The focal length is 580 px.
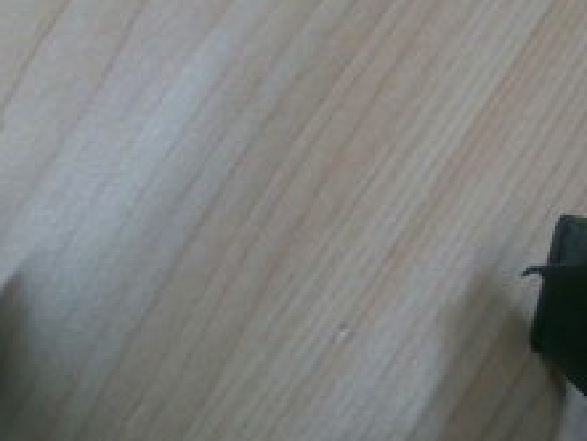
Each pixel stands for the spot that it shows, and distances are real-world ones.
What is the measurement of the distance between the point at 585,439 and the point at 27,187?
102 millimetres

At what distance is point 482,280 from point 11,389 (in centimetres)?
8.1

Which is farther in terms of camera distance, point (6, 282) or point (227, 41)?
point (227, 41)

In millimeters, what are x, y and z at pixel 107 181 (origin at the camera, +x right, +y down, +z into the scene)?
(-34, -7, 102)

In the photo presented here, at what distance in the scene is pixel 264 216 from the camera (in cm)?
10.3

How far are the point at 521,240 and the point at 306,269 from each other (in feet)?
0.127

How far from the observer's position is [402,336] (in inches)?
3.87

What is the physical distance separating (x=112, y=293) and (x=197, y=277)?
0.015 m

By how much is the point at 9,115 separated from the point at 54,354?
4.7 cm

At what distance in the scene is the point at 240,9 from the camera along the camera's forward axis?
11.9 centimetres

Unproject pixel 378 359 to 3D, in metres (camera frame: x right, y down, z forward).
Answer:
(0.014, 0.023, 0.096)

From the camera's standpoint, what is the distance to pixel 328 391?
9.3 centimetres

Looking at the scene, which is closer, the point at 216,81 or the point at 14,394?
the point at 14,394

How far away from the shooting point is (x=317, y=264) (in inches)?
3.98

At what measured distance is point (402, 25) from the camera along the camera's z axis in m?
0.122

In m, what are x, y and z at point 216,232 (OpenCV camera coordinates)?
(-0.014, 0.002, 0.101)

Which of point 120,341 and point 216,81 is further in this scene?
point 216,81

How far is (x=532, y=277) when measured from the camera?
106 millimetres

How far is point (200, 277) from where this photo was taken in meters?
0.097

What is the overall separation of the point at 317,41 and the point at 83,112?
0.048 m

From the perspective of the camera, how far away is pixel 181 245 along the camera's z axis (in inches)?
3.90
